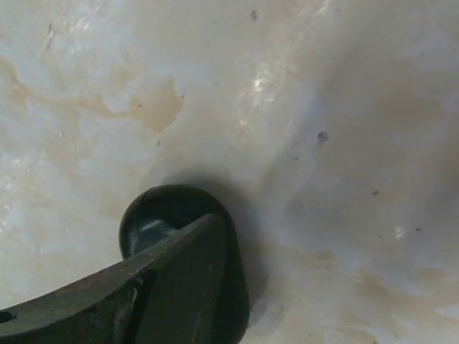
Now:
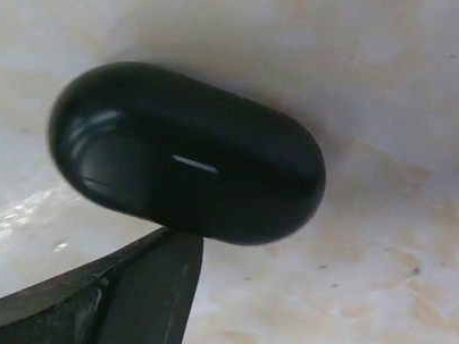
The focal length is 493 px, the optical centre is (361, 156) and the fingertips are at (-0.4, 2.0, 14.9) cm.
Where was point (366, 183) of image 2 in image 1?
[288, 273]
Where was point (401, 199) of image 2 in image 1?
[324, 281]
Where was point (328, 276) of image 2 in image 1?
out of view
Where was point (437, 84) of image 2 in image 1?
[297, 182]
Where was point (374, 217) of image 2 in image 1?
[311, 302]
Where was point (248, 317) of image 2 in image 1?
out of view
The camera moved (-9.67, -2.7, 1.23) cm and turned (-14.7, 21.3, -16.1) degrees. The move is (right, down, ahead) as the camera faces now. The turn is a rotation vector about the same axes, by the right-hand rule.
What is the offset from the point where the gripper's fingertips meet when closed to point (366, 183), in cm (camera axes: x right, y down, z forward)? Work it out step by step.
In image 1: (288, 273)
Lens distortion: small
Without the rotation = (288, 273) rotated by (14.7, -21.3, 16.1) degrees = (69, 96)
Parallax in x = 69 - 366 = -297 px
Pixels from centre = 69 - 361 = -292 px
Depth = (focal length × move right - pixels from centre × move ahead) / parallax = (493 × (-9.67) - (-292) × 1.23) / (-297) = (-4767.31 - (-359.16)) / (-297) = -4408.15 / (-297) = 14.8 cm
Right of the camera = (x - centre x) × depth / focal length = (366 - 361) × 14.8 / 493 = 0.2 cm
Down from the camera = (y - centre y) × depth / focal length = (183 - 156) × 14.8 / 493 = 0.8 cm
From the fingertips = (right, down, depth) - fingertips = (0.2, 0.8, 14.8) - (-0.4, 2.0, 14.9) = (0.6, -1.2, -0.1) cm
Would the fingertips close on that exact spot? maybe
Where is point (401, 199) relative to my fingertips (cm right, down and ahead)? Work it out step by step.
In image 1: (324, 281)
Lens distortion: small
Without the rotation = (324, 281) rotated by (14.7, -21.3, 16.1) degrees = (111, 115)
Parallax in x = 111 - 401 = -290 px
Pixels from centre = 111 - 361 = -250 px
Depth = (focal length × move right - pixels from centre × move ahead) / parallax = (493 × (-9.67) - (-250) × 1.23) / (-290) = (-4767.31 - (-307.5)) / (-290) = -4459.81 / (-290) = 15.4 cm
Right of the camera = (x - centre x) × depth / focal length = (401 - 361) × 15.4 / 493 = 1.2 cm
Down from the camera = (y - centre y) × depth / focal length = (199 - 156) × 15.4 / 493 = 1.3 cm
From the fingertips = (right, down, depth) - fingertips = (1.2, 1.3, 15.4) - (-0.4, 2.0, 14.9) = (1.6, -0.7, 0.5) cm
Would the fingertips close on that exact spot? maybe
